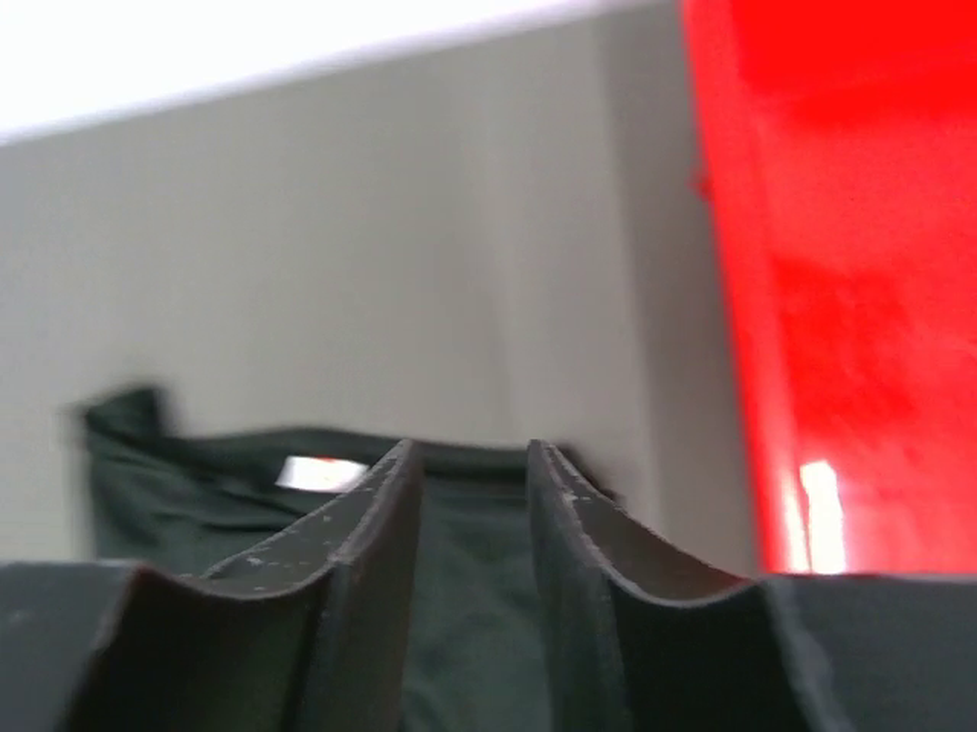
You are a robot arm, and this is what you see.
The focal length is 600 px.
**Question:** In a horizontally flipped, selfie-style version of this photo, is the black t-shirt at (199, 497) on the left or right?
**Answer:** Right.

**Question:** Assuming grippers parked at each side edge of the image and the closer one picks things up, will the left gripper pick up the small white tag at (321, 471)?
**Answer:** Yes.

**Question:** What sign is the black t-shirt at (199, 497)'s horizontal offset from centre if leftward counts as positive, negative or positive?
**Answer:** Positive.

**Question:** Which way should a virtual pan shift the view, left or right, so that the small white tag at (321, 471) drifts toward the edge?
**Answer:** Right.

